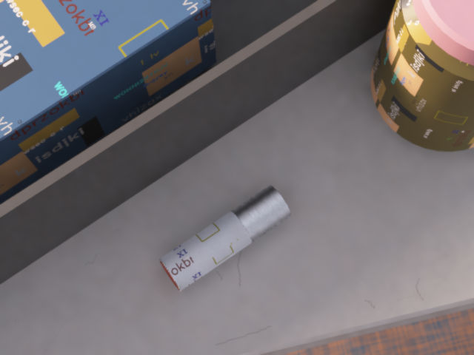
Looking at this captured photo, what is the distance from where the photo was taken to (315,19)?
0.380 metres

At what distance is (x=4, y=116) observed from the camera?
0.366 meters

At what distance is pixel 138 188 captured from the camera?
1.378 feet

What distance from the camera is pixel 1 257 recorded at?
382mm

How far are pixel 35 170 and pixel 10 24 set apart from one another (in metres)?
0.072

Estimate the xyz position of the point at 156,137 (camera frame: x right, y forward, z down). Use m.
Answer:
(-0.036, 0.379, -0.018)

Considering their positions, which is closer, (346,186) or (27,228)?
(27,228)

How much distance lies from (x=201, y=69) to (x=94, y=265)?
11.2 centimetres

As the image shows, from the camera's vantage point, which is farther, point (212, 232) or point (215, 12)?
point (215, 12)

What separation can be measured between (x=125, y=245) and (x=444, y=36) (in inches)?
7.15

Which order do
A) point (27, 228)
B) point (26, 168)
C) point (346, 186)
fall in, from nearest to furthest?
point (27, 228) < point (26, 168) < point (346, 186)

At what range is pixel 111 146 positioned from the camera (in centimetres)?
35.4

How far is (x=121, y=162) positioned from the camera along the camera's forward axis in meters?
0.377

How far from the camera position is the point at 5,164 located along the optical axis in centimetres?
38.5

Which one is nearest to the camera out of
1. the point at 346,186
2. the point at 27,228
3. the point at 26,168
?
the point at 27,228

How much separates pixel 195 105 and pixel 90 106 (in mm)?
51

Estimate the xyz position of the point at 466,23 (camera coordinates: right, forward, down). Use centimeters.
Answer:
(9.0, 33.6, -6.1)

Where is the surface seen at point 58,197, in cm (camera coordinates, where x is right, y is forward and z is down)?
(-7.6, 36.4, 0.8)

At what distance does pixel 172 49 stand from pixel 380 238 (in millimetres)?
137

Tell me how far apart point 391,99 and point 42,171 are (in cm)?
17.3

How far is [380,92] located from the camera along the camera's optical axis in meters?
0.421

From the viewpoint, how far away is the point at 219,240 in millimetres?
400
